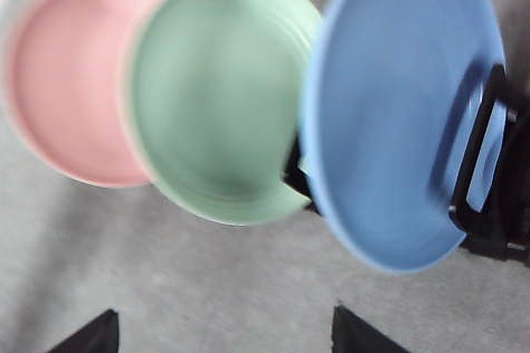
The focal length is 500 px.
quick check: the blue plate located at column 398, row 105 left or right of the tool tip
right
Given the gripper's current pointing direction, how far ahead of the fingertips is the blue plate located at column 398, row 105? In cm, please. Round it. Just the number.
23
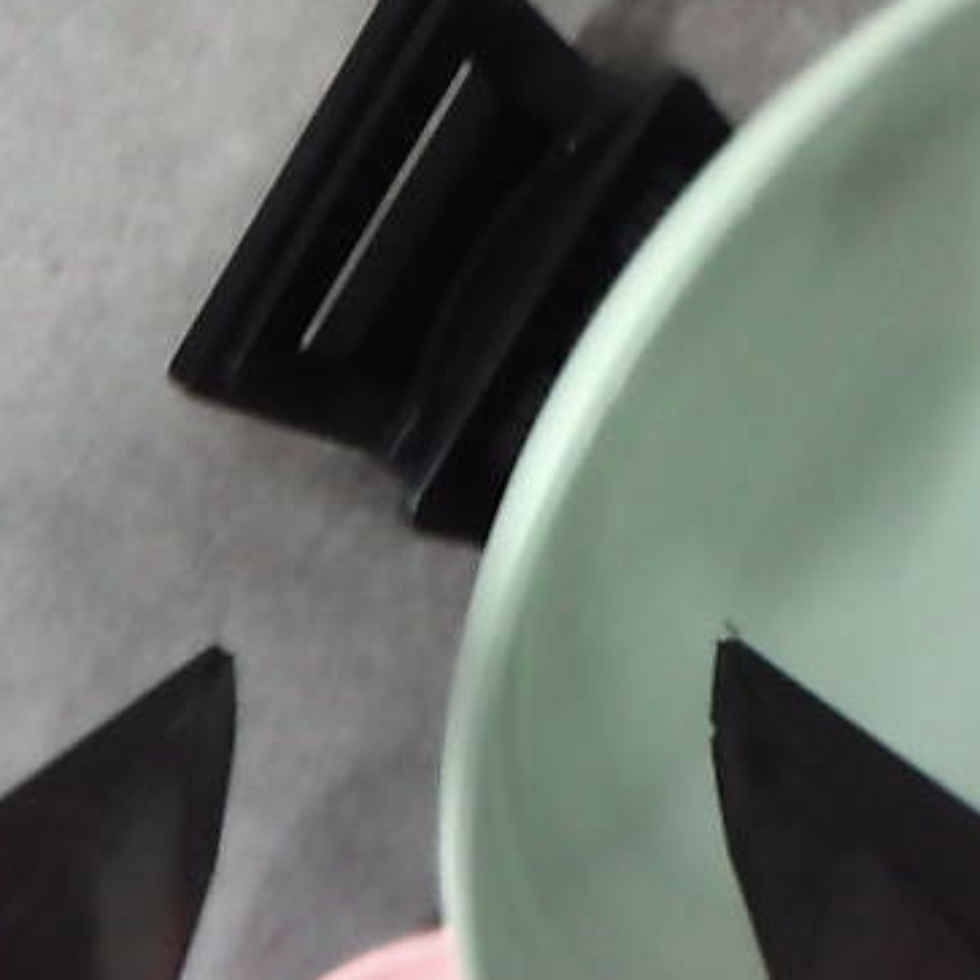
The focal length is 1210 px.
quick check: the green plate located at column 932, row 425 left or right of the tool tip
right
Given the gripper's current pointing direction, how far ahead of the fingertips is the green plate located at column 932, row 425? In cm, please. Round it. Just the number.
6
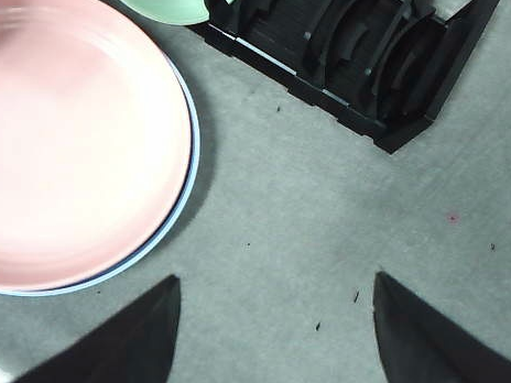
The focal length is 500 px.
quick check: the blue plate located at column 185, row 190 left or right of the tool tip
left
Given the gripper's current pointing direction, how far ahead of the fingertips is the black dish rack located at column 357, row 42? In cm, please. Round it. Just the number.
30
